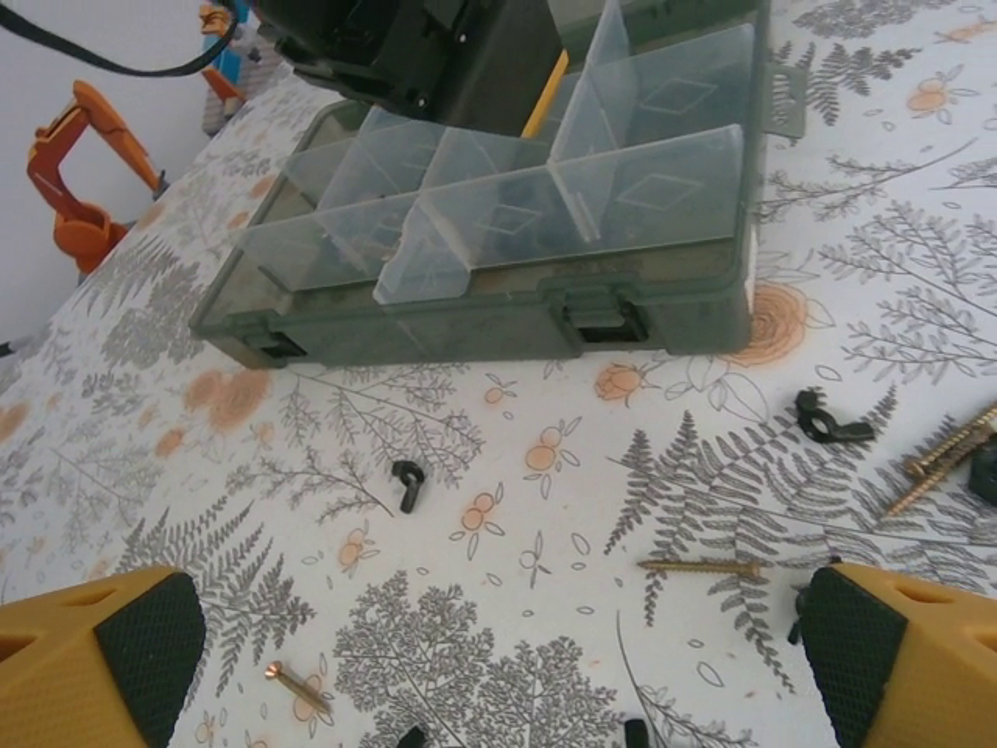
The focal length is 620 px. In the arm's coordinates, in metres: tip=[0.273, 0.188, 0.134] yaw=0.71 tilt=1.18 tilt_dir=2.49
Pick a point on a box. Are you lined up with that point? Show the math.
Box: pixel (468, 320)
Going straight down, the gripper lands at: (689, 719)
Gap right in the image ≈ -0.055 m
Gap up in the image ≈ 0.146 m
Image right, in the arm's axes = (cos(yaw), sin(yaw)) = (cos(0.71), sin(0.71)) = (0.758, 0.652)
Image up, in the arm's axes = (-sin(yaw), cos(yaw)) = (-0.652, 0.758)
Move = gap right × image right + gap up × image up = -0.055 × (0.758, 0.652) + 0.146 × (-0.652, 0.758) = (-0.137, 0.075) m
New position = tip + move = (0.273, 0.188) + (-0.137, 0.075) = (0.136, 0.263) m
Length of the move = √((-0.137)² + 0.075²) = 0.156 m
Lined up (within 0.02 m)? 0.156 ≥ 0.02, so no
